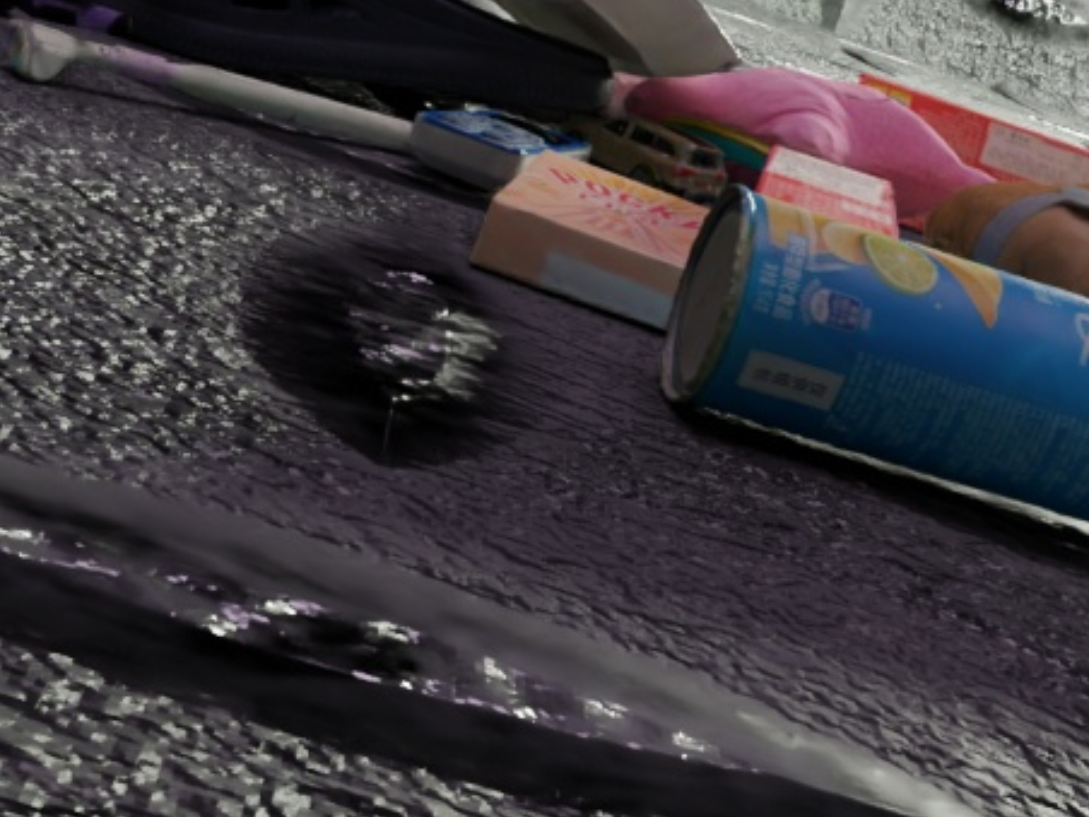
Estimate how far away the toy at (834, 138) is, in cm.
115.4
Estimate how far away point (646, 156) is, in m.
1.04
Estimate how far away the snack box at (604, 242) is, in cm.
83.3
